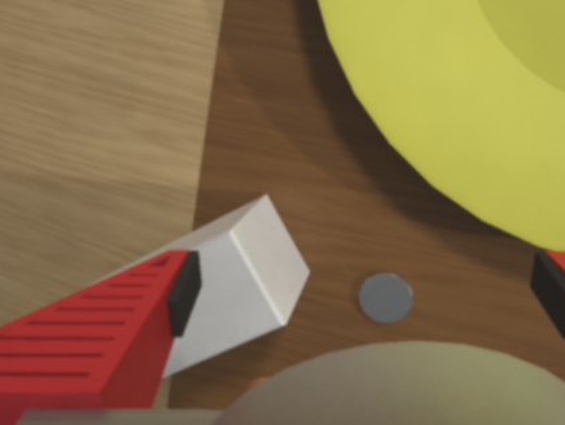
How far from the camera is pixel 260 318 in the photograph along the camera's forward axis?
19.9 centimetres

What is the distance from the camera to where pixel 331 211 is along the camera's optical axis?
0.235m

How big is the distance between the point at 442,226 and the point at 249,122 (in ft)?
0.316

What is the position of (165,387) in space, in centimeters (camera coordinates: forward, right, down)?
(28.3, -5.9, 8.9)

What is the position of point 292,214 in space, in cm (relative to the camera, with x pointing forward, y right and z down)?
(24.0, 0.5, 0.1)

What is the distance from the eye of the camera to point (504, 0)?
0.625ft

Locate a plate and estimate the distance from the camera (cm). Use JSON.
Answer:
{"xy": [554, 35], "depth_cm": 19.0}

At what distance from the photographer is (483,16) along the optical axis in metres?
0.194

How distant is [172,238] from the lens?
0.257 meters

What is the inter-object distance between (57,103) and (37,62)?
0.020 meters

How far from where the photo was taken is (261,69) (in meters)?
0.224

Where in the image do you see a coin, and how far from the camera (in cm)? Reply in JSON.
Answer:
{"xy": [385, 297], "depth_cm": 23.8}

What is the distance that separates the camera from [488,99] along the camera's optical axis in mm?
197

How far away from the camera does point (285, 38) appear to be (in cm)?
21.8

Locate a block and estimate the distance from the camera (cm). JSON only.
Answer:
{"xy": [237, 282], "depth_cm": 19.7}
